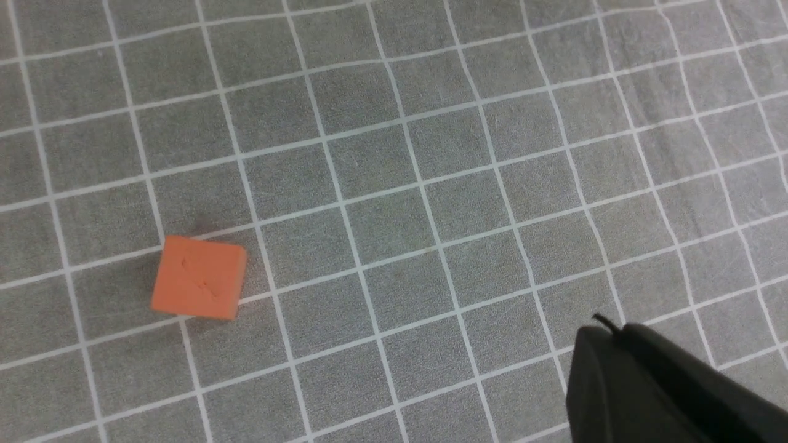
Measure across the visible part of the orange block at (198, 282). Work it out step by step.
Real span ~ 3.6 cm
Edge pixels: (193, 316), (205, 241)
Span in the image = sqrt((205 - 193)**2 + (316 - 241)**2) = 76 px
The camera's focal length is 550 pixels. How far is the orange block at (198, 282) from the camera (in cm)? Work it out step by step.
Distance = focal length * real span / span in the image = 550 * 3.6 / 76 = 26.1 cm
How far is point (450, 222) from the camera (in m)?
0.331
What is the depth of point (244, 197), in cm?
30.9
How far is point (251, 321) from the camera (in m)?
0.300
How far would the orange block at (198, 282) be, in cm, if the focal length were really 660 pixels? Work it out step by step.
Distance = focal length * real span / span in the image = 660 * 3.6 / 76 = 31.3 cm
